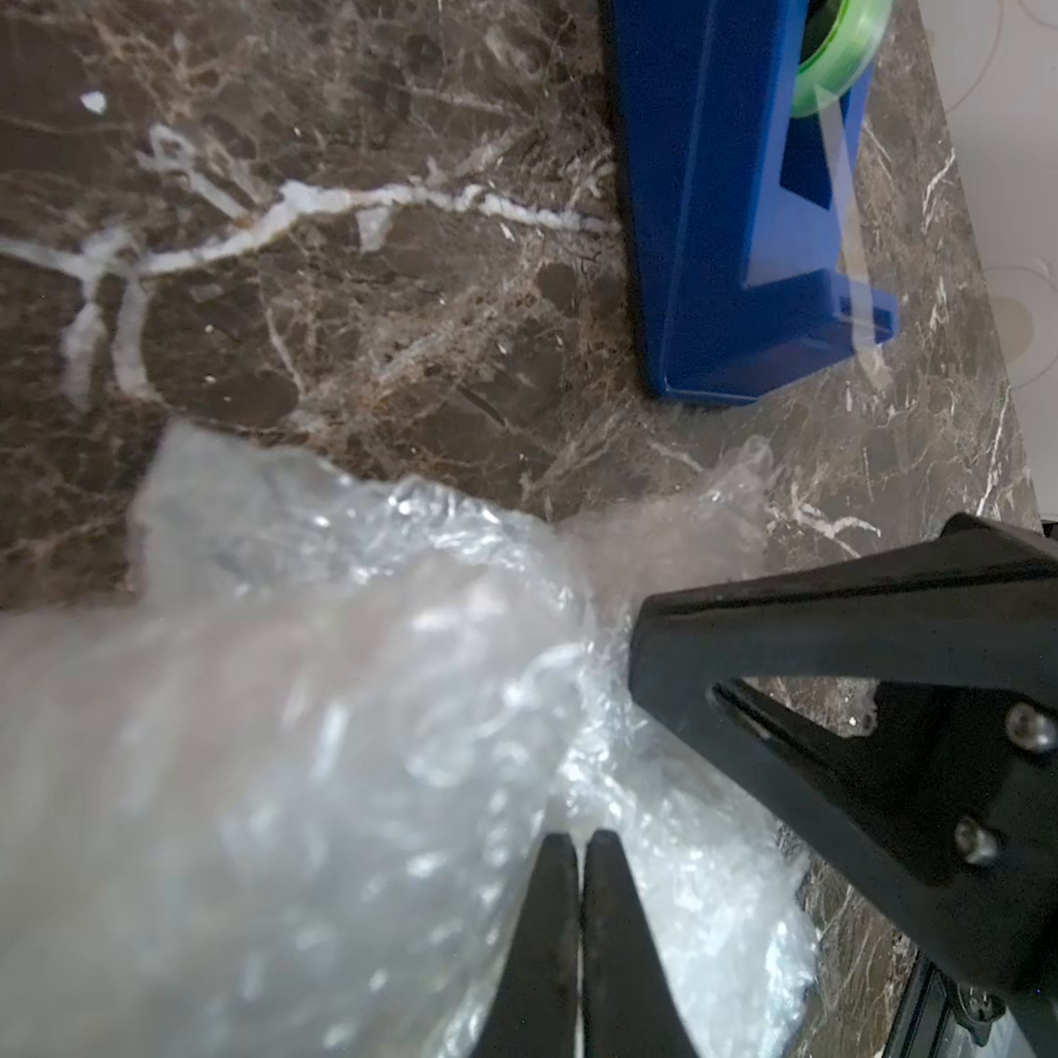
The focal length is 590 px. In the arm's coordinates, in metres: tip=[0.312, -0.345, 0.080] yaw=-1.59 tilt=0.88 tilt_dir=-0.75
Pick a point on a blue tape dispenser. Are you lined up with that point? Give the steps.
Blue tape dispenser: pixel (729, 230)
Going straight down, the gripper lands at: (412, 778)
Gap right in the picture ≈ 0.072 m
Gap up in the picture ≈ 0.143 m
Picture right, in the arm's axes = (cos(yaw), sin(yaw)) = (cos(-1.59), sin(-1.59)) = (-0.019, -1.000)
Picture up, in the arm's axes = (-sin(yaw), cos(yaw)) = (1.000, -0.019)
Move = gap right × picture right + gap up × picture up = 0.072 × (-0.019, -1.000) + 0.143 × (1.000, -0.019) = (0.142, -0.075) m
Goal = tip + move = (0.312, -0.345) + (0.142, -0.075) = (0.454, -0.420) m
Distance to move = √(0.142² + (-0.075)²) = 0.161 m
Lined up (within 0.02 m)? 0.161 ≥ 0.02, so no
